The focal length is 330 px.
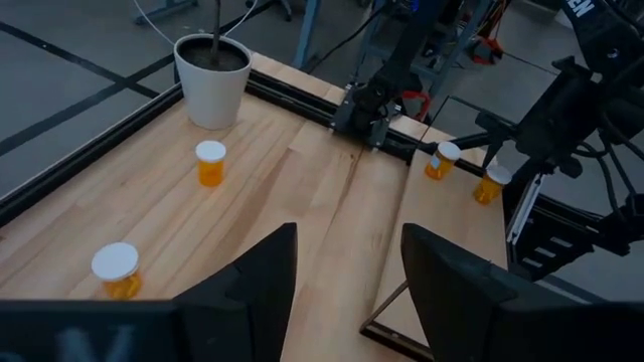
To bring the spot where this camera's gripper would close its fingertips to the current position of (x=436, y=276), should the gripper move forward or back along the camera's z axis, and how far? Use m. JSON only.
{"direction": "back", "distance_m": 0.029}

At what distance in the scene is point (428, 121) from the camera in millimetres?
2558

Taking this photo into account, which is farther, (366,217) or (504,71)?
(504,71)

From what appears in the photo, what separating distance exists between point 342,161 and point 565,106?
1.277ft

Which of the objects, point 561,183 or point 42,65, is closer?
point 42,65

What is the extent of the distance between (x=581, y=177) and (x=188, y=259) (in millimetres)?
3157

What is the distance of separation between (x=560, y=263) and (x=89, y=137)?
2019mm

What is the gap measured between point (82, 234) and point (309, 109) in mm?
500

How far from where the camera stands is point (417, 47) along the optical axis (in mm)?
573

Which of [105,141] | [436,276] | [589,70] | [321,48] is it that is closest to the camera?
[436,276]

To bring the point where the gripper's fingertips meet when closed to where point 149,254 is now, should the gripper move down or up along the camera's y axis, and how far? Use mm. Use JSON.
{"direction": "down", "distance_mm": 79}

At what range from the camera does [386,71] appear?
620 mm

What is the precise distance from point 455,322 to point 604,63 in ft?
1.824

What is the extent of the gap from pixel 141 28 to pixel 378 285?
284.7cm

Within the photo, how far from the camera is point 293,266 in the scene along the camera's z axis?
97 mm

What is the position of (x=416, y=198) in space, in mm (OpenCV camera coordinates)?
(170, 27, 601)

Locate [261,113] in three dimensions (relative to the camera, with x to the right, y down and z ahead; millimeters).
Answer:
(-140, -158, 726)

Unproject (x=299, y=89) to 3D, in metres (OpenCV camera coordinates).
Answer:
(-0.061, -0.230, 0.799)

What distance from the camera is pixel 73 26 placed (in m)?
2.291

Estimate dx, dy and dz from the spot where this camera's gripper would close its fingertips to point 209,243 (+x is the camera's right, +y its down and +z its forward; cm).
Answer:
(-17.9, 7.0, 37.1)

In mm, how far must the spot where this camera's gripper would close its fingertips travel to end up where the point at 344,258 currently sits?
426

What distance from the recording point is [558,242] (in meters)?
0.734

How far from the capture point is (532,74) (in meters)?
4.087

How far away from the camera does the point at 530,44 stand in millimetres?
4593

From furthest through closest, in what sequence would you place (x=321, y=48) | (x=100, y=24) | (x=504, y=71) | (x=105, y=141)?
(x=504, y=71) > (x=321, y=48) > (x=100, y=24) > (x=105, y=141)

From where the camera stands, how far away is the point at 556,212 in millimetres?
747

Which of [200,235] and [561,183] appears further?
[561,183]
